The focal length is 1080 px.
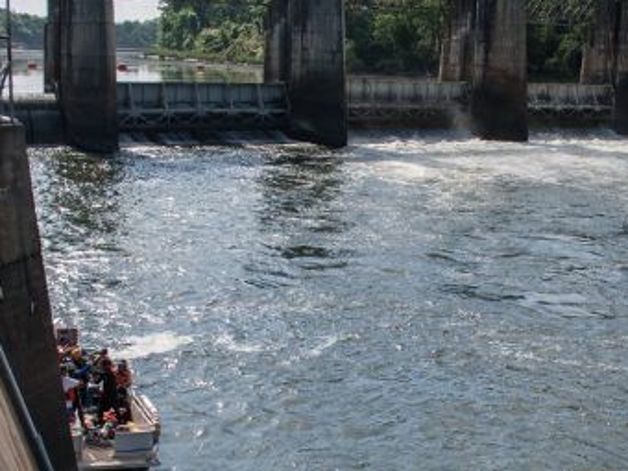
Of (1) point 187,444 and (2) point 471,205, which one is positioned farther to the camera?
(2) point 471,205

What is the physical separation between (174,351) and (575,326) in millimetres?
7978

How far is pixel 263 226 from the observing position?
30367 mm

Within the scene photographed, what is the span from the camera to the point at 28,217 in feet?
37.4

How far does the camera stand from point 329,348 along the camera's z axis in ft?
64.2

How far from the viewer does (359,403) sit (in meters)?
17.0

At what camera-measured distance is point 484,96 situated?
5431cm

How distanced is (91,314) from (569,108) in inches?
1674

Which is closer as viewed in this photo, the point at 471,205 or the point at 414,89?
the point at 471,205

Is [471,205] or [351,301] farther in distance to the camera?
[471,205]

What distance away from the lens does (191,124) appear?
4653 centimetres

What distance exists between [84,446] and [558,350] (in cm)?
936

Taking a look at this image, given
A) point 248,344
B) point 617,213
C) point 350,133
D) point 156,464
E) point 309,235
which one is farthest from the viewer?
point 350,133

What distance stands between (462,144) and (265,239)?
24.6 meters

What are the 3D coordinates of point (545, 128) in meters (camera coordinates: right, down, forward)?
(12.39, -5.74, 57.43)

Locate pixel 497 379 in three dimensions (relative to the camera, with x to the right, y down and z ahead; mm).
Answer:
(3097, 2430, 18065)

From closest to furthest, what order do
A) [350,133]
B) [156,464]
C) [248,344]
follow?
[156,464], [248,344], [350,133]

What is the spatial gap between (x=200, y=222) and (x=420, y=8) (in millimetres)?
39244

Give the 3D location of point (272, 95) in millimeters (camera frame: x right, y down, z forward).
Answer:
(-1848, -6311, 49217)

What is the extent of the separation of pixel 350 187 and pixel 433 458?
22.8 meters

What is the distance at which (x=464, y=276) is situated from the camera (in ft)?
83.9

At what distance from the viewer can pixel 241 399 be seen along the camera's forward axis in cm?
1703

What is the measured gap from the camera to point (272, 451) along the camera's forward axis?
1519cm
